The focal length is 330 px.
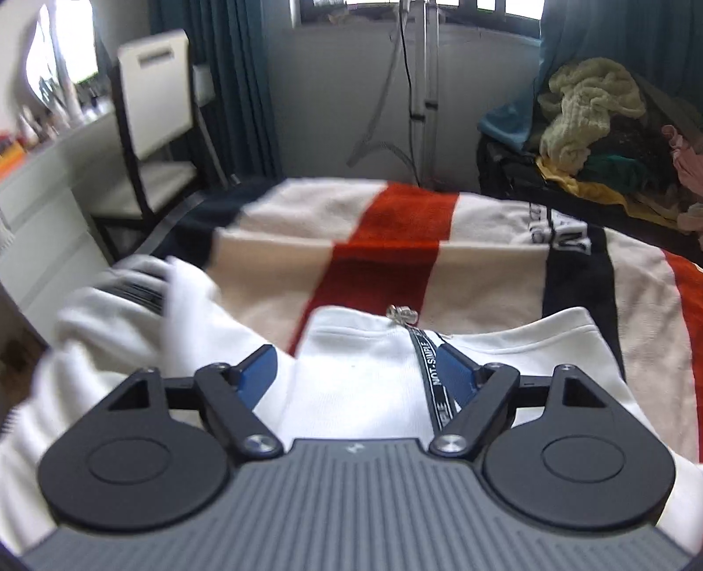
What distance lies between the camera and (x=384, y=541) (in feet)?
0.113

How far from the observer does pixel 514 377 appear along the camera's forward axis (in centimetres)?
8.2

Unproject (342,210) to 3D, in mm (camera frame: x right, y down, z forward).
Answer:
(-16, -64, 334)

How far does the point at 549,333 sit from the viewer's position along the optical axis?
21.6 cm

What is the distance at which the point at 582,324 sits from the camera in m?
0.214

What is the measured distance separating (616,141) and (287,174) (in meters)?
1.481

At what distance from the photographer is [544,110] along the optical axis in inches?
37.00

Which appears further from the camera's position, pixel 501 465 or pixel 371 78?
pixel 371 78

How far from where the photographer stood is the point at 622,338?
0.239 metres

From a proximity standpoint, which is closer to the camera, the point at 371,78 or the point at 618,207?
the point at 618,207

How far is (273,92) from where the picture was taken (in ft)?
4.479

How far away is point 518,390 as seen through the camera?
0.269 ft

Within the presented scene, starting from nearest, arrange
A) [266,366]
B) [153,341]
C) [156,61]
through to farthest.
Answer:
[266,366], [153,341], [156,61]

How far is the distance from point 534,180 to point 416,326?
31.03 inches

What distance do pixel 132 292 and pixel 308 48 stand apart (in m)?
1.403

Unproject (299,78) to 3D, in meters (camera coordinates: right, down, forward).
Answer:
(-0.266, -0.889, 1.297)

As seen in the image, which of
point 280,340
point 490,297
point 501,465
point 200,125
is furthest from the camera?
point 200,125

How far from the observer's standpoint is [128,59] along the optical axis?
58.9 centimetres

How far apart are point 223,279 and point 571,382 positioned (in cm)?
28.7

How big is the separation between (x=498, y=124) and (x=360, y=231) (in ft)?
3.326

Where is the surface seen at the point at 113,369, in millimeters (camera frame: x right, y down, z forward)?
(-184, 73, 188)

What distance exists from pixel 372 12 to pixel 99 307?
1.473 m

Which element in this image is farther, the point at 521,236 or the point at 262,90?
the point at 262,90
